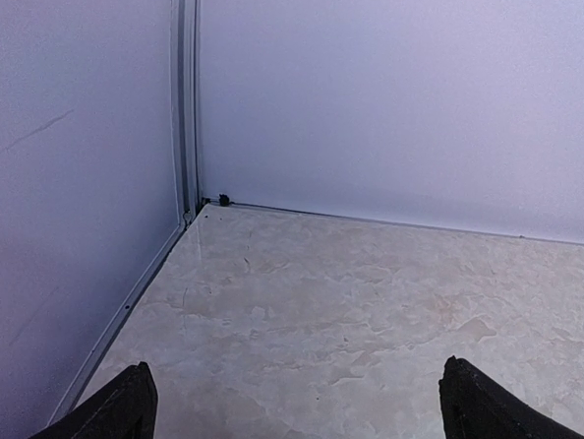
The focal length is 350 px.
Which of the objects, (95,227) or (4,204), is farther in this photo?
(95,227)

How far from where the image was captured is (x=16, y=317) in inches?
7.48

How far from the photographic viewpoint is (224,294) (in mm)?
328

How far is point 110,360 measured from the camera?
24.1 centimetres

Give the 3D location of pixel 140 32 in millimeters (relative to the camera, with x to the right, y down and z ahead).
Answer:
(-164, -201, 314)

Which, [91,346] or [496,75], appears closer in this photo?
[91,346]

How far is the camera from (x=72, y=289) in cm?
26.2

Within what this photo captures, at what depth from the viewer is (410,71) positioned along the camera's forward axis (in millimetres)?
403

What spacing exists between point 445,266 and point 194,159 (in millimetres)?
366

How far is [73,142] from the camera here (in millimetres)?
246

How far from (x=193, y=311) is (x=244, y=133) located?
0.269 metres

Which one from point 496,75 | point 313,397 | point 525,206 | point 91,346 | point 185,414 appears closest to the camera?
point 185,414

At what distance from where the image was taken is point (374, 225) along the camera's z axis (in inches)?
18.19

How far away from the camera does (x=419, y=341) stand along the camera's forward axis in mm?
285

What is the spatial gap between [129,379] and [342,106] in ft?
1.375

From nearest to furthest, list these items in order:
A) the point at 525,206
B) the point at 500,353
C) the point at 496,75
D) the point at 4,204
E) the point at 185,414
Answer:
the point at 4,204 < the point at 185,414 < the point at 500,353 < the point at 496,75 < the point at 525,206

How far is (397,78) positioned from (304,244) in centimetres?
24.4

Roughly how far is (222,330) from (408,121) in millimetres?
346

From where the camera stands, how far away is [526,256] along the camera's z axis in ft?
1.346

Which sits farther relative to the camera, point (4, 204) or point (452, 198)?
point (452, 198)

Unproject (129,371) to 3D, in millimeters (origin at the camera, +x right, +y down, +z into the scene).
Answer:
(-47, 44, 86)

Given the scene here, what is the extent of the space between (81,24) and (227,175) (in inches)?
12.49

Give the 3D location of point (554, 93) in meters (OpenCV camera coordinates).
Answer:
(0.379, -0.180, 0.376)
